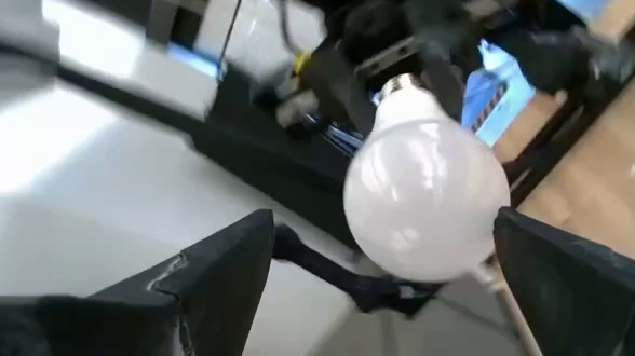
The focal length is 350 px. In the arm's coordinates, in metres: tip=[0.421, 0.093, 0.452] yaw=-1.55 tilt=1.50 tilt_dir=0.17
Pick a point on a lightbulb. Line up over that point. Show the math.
Lightbulb: pixel (426, 192)
Where the gripper would land: (395, 225)
Gap right in the picture ≈ 0.013 m
Gap up in the picture ≈ 0.003 m
Picture right, in the arm's axes = (cos(yaw), sin(yaw)) = (cos(-1.55), sin(-1.55)) = (0.021, -1.000)
Picture up, in the arm's axes = (-sin(yaw), cos(yaw)) = (1.000, 0.021)
Move = gap right × picture right + gap up × picture up = 0.013 × (0.021, -1.000) + 0.003 × (1.000, 0.021) = (0.003, -0.013) m
Goal = tip + move = (0.421, 0.093) + (0.003, -0.013) = (0.424, 0.080) m
Length of the move = √(0.003² + (-0.013)²) = 0.013 m
Lined up to begin with (within 0.02 m)? 0.013 < 0.02, so yes
